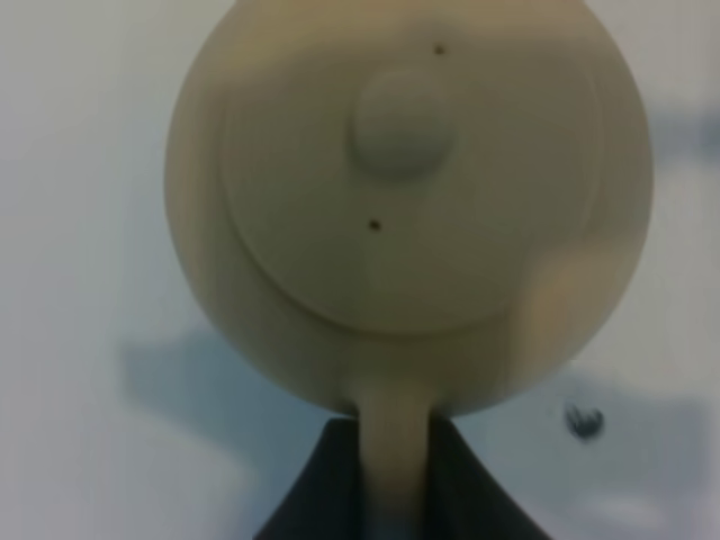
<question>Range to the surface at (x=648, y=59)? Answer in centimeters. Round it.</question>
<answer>19 centimeters, roughly.</answer>
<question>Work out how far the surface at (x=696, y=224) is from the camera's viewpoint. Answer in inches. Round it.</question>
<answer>The surface at (x=696, y=224) sits about 7 inches away.</answer>
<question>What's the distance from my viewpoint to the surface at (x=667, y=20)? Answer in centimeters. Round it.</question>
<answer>Roughly 19 centimeters.</answer>
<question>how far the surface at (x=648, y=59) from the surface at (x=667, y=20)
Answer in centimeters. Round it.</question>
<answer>Looks like 1 centimeter.</answer>
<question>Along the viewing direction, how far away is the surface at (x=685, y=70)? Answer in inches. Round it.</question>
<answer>Maybe 7 inches.</answer>
